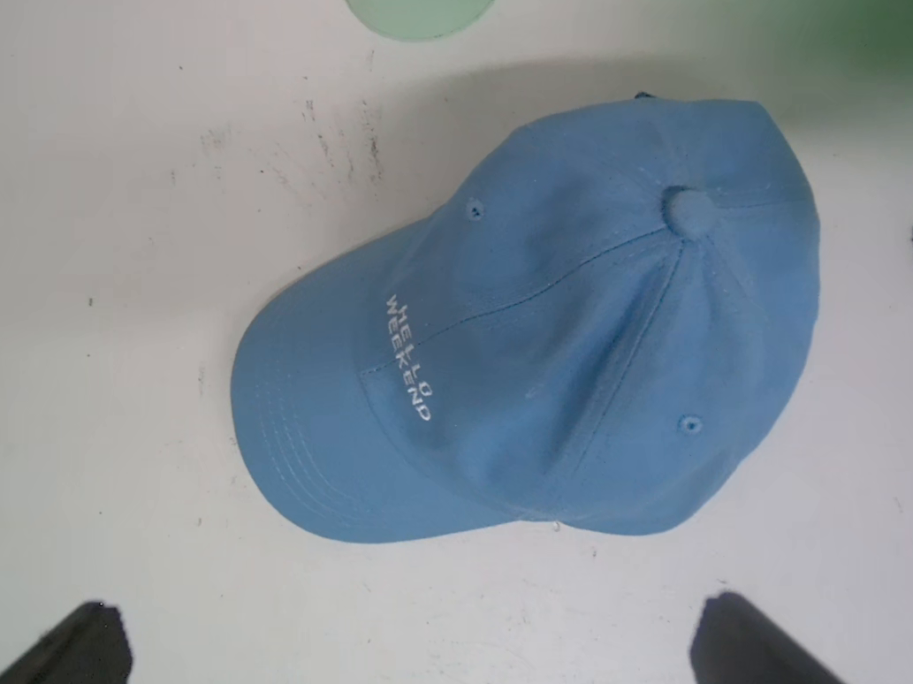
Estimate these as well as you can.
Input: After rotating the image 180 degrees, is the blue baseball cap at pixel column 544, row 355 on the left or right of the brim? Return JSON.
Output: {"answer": "left"}
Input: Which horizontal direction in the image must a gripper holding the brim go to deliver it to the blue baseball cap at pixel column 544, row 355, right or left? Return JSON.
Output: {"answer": "right"}
